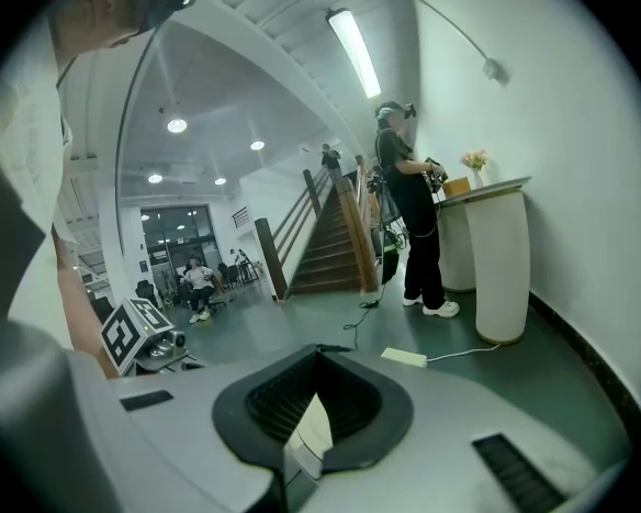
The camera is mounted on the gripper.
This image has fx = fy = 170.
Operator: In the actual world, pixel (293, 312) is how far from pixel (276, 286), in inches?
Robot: 28.9 inches
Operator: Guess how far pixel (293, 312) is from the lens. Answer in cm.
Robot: 201.0 centimeters
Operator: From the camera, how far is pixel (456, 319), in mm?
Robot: 913 millimeters
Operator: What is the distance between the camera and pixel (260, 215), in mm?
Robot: 2683 millimeters
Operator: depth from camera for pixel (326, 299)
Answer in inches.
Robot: 84.3 inches
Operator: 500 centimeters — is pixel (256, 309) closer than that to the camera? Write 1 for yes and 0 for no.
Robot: 1
